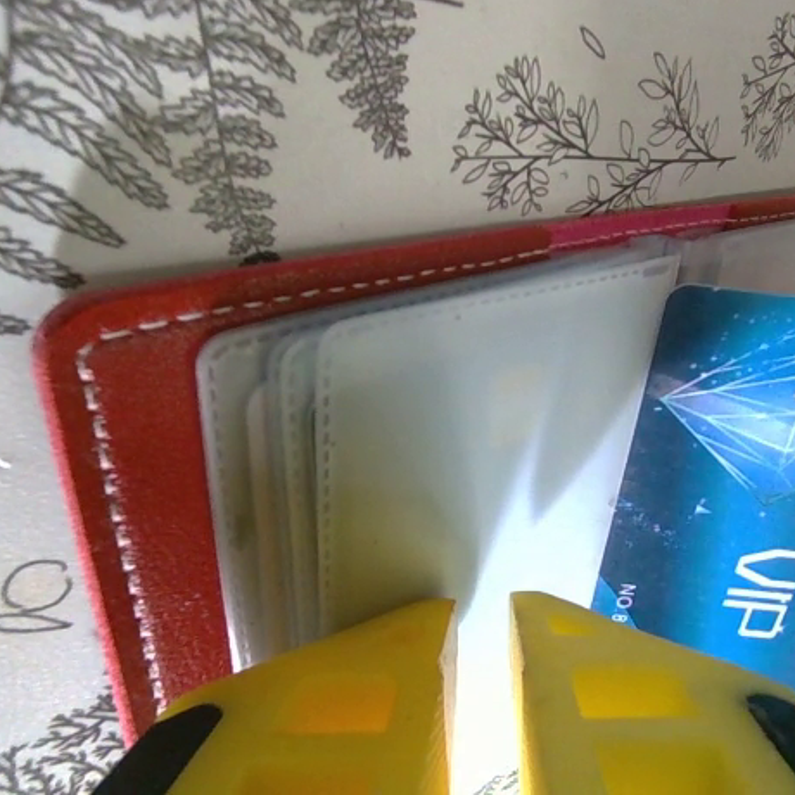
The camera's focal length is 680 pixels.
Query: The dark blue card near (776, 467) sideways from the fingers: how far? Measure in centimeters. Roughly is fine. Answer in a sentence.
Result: The left/right gap between the gripper fingers and the dark blue card near (776, 467) measures 5 cm to the right.
